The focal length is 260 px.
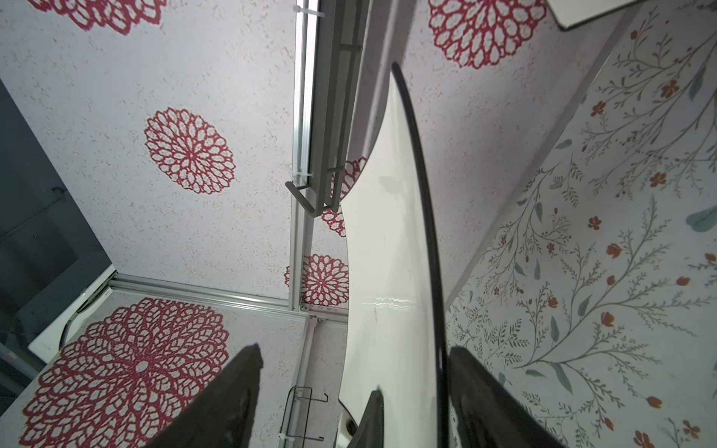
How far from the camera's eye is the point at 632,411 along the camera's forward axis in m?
0.27

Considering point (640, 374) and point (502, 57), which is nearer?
point (640, 374)

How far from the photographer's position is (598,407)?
0.978 feet

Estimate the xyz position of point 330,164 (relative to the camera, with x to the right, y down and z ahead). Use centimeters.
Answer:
(-4.3, -8.4, 37.9)

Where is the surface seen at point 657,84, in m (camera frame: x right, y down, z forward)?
(0.329, -0.145, 0.281)

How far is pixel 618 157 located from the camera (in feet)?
1.02

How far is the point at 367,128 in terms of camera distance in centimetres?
46.5

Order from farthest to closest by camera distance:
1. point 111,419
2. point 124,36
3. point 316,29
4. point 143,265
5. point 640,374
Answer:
point 143,265 → point 111,419 → point 124,36 → point 316,29 → point 640,374

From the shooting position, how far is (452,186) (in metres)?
0.53

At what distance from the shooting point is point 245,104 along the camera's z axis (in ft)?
1.45

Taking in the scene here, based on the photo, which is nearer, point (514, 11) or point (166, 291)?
point (514, 11)

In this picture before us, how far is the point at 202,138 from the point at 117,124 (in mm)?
157

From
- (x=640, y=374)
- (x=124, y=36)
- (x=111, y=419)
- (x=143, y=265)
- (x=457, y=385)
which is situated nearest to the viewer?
(x=457, y=385)

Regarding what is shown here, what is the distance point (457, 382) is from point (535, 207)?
44.0cm

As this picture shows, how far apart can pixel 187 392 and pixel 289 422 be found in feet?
0.82

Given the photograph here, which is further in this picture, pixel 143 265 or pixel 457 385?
pixel 143 265

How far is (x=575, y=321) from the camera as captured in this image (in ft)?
1.11

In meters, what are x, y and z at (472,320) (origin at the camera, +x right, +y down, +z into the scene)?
(0.249, 0.197, 0.568)

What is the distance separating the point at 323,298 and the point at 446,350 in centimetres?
70.3

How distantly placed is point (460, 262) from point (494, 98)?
36.6 centimetres

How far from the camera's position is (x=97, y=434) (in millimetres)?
519

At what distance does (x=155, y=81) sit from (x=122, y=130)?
0.13m

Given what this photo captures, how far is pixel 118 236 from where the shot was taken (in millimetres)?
645
